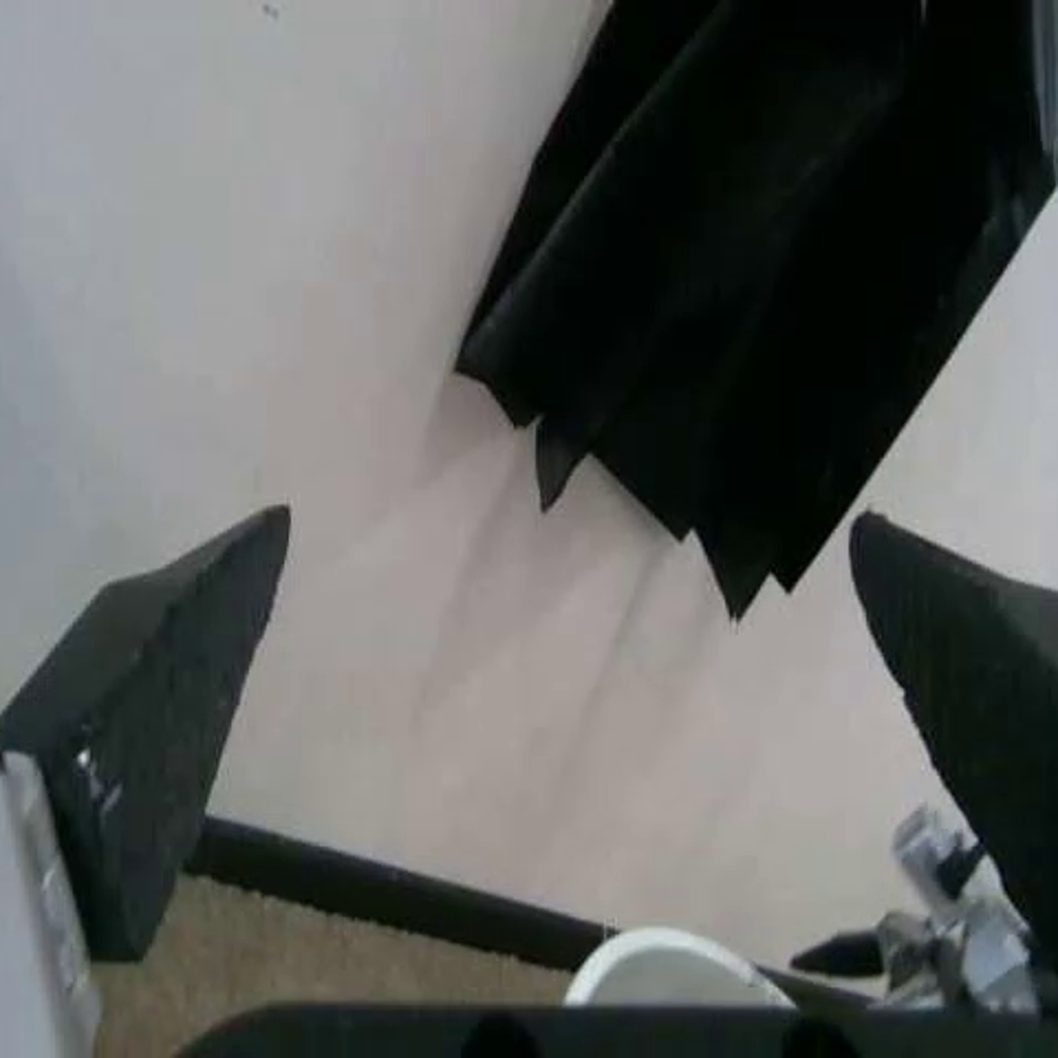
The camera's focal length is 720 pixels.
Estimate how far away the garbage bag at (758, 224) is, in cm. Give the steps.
True size ~ 28.4 cm
Endpoints: (563, 111), (957, 340)
Size in the image = sqrt((957 - 563)**2 + (340 - 111)**2) = 456 px
Depth = focal length * true size / size in the image = 720 * 28.4 / 456 = 44.8 cm
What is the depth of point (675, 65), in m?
0.38
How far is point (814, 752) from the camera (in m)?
0.70
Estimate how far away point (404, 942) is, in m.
0.68
